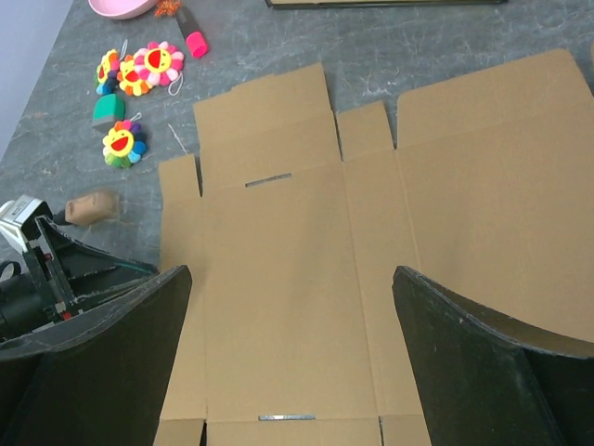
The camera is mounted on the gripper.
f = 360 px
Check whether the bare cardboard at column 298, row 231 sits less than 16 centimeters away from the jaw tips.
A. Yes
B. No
B.
